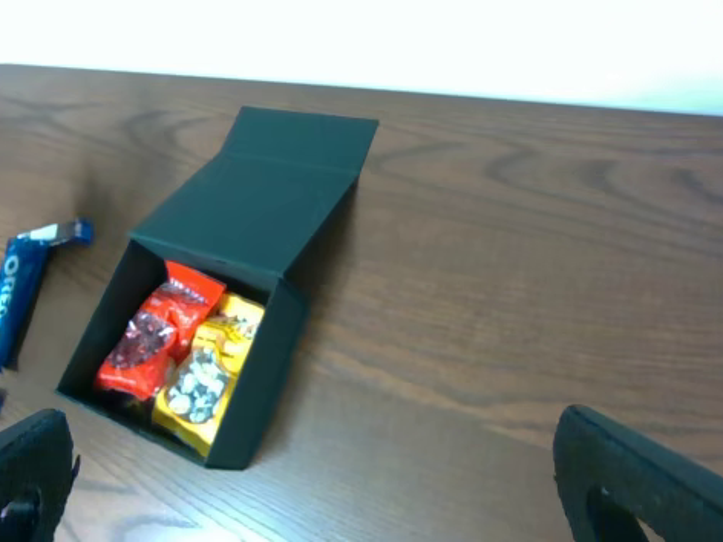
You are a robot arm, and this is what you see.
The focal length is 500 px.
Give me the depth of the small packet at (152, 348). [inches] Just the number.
19.8
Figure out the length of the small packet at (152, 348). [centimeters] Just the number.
13.9
